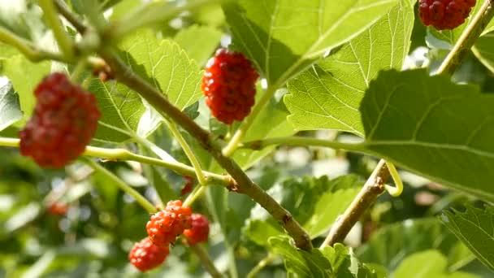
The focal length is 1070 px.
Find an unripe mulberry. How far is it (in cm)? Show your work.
Location: (59, 123)
Edge pixels: (43, 167), (73, 84)
Apparent span = √((73 - 43)² + (167 - 84)²) = 88 px
Physical span ≈ 2.0 cm
Depth = focal length × physical span / apparent span = 1070 × 2.0 / 88 = 24.3 cm
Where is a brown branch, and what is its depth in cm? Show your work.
Location: (208, 146)
Edge pixels: (102, 49), (310, 244)
Apparent span = √((310 - 102)² + (244 - 49)²) = 285 px
Physical span ≈ 7.5 cm
Depth = focal length × physical span / apparent span = 1070 × 7.5 / 285 = 28.2 cm
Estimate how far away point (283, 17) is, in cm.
28.0
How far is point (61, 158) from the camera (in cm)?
24.3
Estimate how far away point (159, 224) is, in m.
0.334
